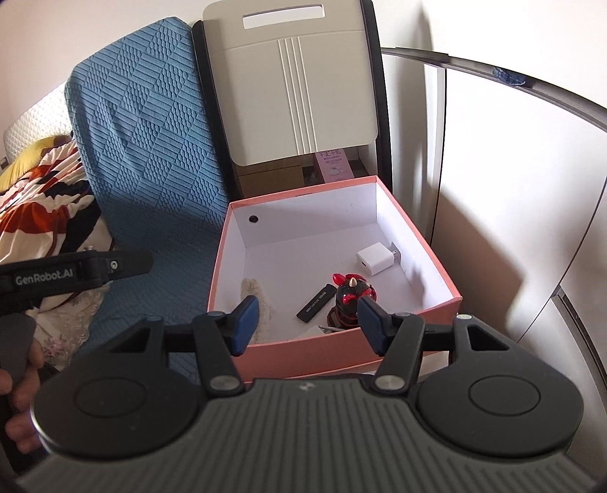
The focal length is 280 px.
1. Would you say the surface at x=191, y=67 is behind the surface at x=510, y=151, depth-wise, from the camera's view? Yes or no?
yes
2. Are the camera and the white charger plug @ x=375, y=259 separated by more than 20 cm? Yes or no?
yes
3. Which one is closer to the lens, the surface at x=385, y=115 or the surface at x=532, y=212, in this image?
the surface at x=532, y=212
4. Which is nearer to the camera, would you say: the surface at x=317, y=372 or the surface at x=142, y=204?
the surface at x=317, y=372
5. camera to the surface at x=285, y=238 distance pls
61.0 cm
6. Let me check the distance from the surface at x=385, y=115 to the white charger plug @ x=375, y=259.
27.9 cm
